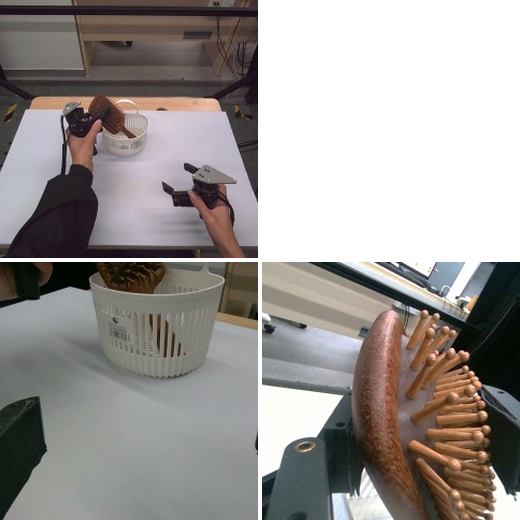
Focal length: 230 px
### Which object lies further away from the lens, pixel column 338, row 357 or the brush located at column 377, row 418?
Pixel column 338, row 357.

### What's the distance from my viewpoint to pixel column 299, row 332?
About 184 cm.

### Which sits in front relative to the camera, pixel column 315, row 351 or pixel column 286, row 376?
Pixel column 286, row 376.

